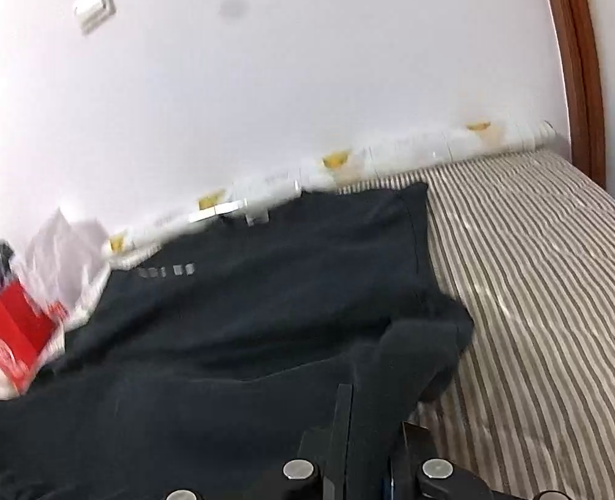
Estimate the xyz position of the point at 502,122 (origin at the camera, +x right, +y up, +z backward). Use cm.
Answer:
(31.4, 22.3, -54.7)

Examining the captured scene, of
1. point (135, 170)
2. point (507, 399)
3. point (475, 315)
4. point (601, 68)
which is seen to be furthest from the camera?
point (135, 170)

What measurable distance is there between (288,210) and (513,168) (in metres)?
0.346

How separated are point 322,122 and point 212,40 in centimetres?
25.4

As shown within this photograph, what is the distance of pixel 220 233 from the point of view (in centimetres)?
60.2

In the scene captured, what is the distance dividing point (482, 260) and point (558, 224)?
11.1 cm

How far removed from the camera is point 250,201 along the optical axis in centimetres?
65.3

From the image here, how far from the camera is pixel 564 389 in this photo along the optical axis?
195 mm

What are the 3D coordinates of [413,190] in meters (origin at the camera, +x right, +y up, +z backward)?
(0.139, 0.082, -0.486)

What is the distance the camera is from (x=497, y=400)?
0.694ft

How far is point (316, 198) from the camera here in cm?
57.2

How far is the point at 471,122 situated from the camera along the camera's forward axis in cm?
58.2

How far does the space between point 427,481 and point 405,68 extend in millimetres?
621

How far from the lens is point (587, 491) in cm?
13.3

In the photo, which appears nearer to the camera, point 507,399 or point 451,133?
point 507,399

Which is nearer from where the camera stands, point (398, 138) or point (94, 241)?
point (398, 138)

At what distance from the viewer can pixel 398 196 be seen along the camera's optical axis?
0.488m
